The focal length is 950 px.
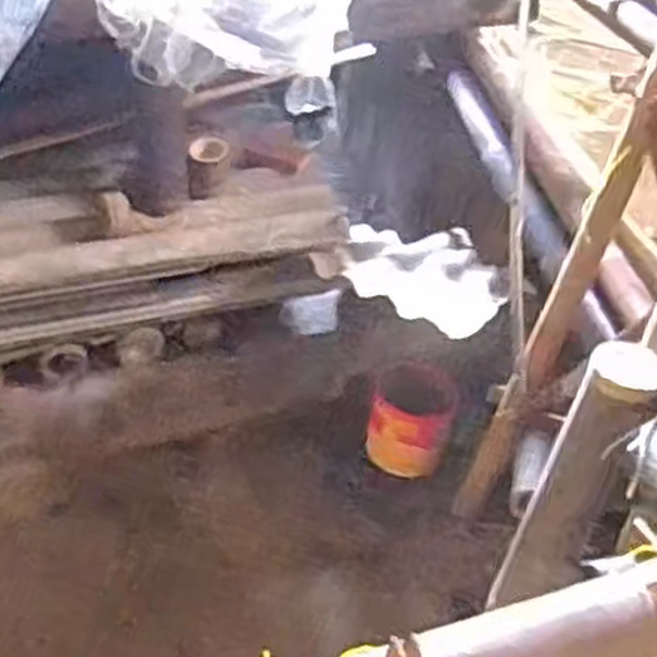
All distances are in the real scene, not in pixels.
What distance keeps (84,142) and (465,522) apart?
3.000ft

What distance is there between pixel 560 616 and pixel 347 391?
3.804 feet

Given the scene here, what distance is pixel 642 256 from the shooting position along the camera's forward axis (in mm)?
1604

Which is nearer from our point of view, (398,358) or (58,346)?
(58,346)

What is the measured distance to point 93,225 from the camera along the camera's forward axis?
160.5cm

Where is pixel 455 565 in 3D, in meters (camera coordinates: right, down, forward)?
(0.217, 0.407, 1.688)

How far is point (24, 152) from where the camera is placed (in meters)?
1.483

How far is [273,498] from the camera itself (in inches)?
68.11

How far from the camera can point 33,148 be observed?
4.881 ft

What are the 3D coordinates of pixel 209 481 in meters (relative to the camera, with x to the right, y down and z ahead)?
(-0.215, 0.272, 1.716)

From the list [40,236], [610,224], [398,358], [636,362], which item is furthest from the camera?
[398,358]

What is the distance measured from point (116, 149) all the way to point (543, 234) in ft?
2.626

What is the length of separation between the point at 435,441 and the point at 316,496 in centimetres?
23.6

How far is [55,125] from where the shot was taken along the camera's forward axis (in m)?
1.490

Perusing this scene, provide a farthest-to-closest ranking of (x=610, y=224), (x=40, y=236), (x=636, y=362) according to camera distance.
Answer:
(x=40, y=236) → (x=610, y=224) → (x=636, y=362)

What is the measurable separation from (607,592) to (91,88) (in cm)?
118.6

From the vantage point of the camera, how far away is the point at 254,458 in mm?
1728

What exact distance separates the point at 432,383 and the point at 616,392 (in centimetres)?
65.0

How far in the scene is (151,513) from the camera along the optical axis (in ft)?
5.357

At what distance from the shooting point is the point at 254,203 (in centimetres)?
158.7

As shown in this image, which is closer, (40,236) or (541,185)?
(40,236)

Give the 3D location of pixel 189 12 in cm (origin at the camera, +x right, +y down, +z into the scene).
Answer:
(-18.8, -42.9, 126.1)
